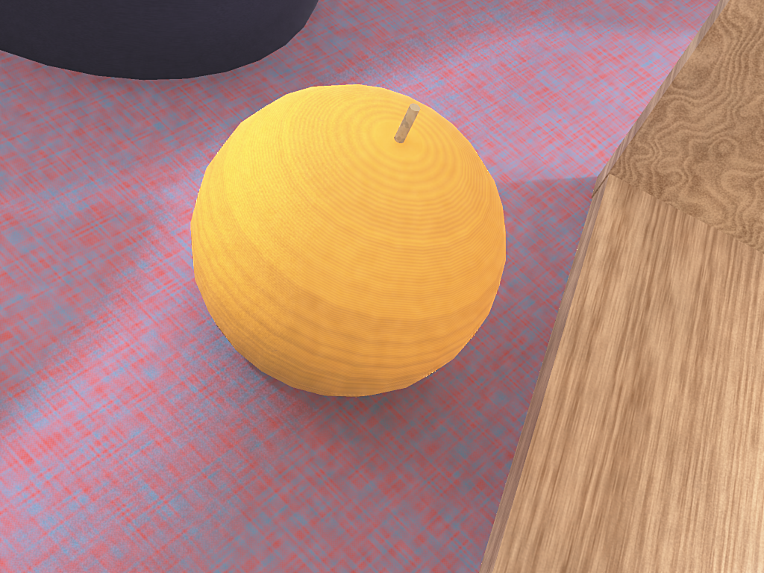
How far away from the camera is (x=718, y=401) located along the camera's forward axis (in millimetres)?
334

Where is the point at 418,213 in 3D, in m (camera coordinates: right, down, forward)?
(0.008, -0.016, 0.255)

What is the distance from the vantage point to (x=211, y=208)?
0.266 m

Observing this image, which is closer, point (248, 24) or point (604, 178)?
point (248, 24)

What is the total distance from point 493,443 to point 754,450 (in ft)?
0.255

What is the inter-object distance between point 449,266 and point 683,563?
0.338 feet

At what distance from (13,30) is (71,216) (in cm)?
6.5

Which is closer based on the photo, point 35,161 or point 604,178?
point 35,161

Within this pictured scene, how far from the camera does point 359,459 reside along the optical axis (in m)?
0.293

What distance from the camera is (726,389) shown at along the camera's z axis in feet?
1.111

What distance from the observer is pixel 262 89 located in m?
0.370

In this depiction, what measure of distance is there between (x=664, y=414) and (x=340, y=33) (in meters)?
0.175

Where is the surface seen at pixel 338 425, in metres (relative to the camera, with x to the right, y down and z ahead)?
(-0.011, 0.036, 0.298)

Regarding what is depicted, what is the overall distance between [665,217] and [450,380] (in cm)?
10.8

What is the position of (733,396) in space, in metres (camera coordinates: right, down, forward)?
(0.104, 0.032, 0.338)

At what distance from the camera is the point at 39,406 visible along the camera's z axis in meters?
0.271

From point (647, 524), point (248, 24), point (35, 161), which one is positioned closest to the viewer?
point (647, 524)

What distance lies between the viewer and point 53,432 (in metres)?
0.268

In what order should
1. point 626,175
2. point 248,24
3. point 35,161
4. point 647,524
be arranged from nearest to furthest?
point 647,524 < point 35,161 < point 248,24 < point 626,175

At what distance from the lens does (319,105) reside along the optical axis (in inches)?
10.52

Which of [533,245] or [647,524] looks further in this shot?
[533,245]

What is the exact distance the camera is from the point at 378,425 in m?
0.302

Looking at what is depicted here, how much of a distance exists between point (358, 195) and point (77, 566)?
0.334 feet
